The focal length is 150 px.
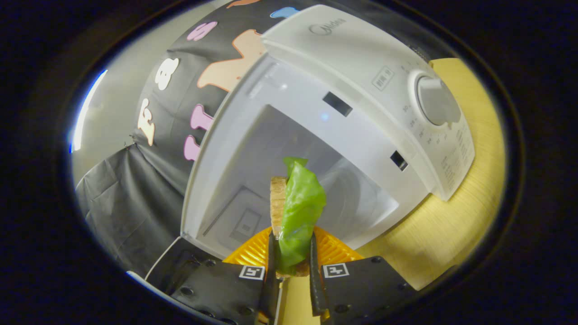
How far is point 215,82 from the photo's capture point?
0.40m

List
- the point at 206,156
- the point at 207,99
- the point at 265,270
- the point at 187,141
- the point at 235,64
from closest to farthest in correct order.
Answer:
the point at 265,270
the point at 206,156
the point at 235,64
the point at 207,99
the point at 187,141

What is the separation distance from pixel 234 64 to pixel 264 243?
0.58 meters

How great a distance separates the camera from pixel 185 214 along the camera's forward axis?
161mm

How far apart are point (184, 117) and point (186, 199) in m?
0.55

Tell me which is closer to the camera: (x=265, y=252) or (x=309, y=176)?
(x=265, y=252)

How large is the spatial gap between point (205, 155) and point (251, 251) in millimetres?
102

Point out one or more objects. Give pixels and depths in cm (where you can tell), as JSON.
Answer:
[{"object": "white microwave", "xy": [361, 58]}, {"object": "food", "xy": [300, 203], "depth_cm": 10.6}, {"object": "glass turntable", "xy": [361, 194]}]

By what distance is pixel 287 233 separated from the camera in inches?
4.04

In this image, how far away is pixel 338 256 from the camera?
0.08 meters

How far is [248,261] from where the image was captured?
7.5 cm

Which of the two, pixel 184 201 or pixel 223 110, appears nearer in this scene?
pixel 223 110

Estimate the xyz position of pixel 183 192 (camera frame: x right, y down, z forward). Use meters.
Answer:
(-0.634, 0.179, 0.672)

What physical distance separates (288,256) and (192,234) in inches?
8.01

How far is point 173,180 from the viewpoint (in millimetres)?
649

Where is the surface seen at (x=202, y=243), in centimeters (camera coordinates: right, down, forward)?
(-15.6, 15.6, 18.3)

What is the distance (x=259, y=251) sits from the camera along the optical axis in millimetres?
90

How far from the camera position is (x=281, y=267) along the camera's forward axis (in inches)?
3.47
